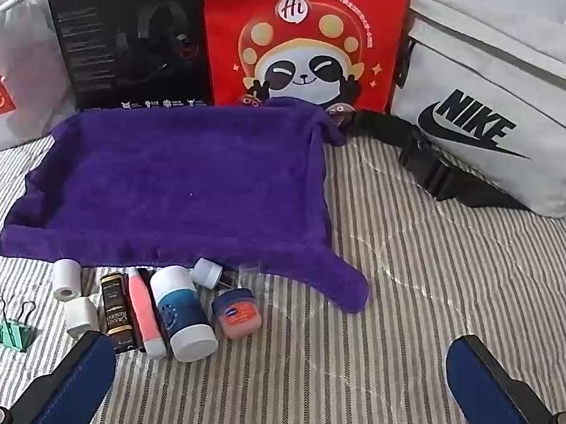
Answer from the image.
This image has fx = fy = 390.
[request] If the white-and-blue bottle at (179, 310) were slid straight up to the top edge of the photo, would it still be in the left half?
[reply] Yes
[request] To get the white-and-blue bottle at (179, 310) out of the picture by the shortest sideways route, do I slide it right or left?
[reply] Left
